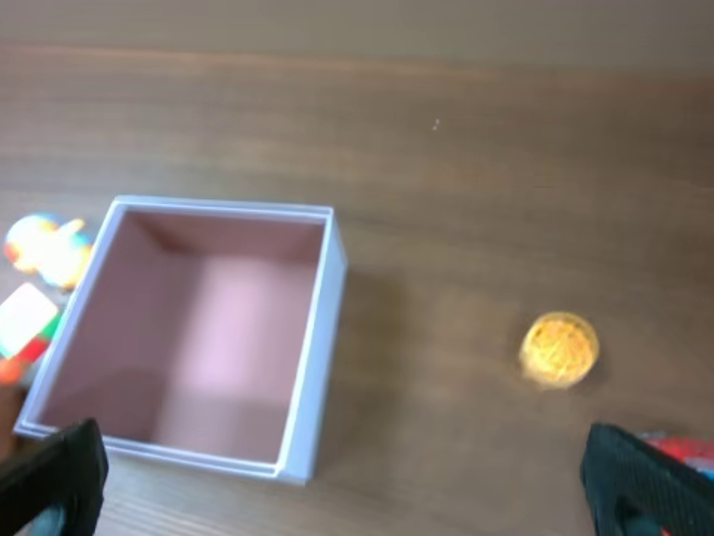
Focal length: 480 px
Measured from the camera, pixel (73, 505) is 83mm away.
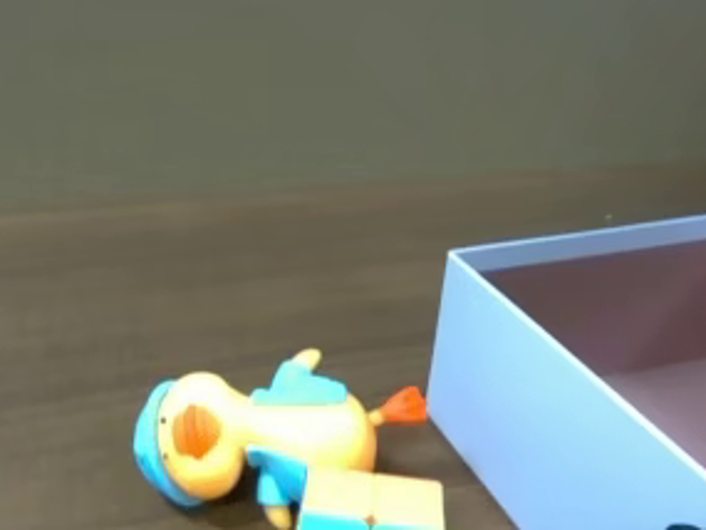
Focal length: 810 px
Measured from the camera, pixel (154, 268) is 522mm away.
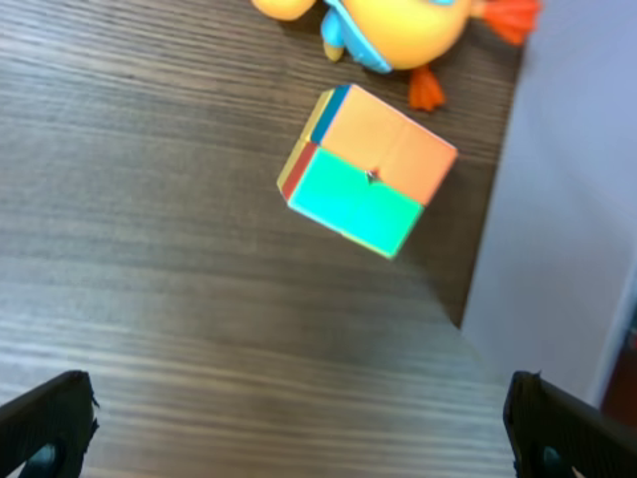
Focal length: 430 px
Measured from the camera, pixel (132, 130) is 194mm away.
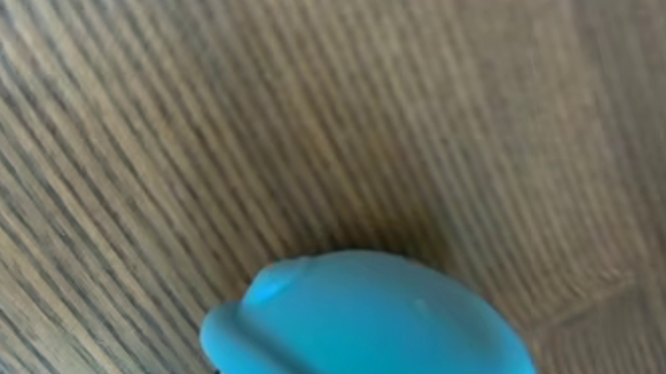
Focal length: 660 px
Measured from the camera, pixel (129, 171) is 95mm away.
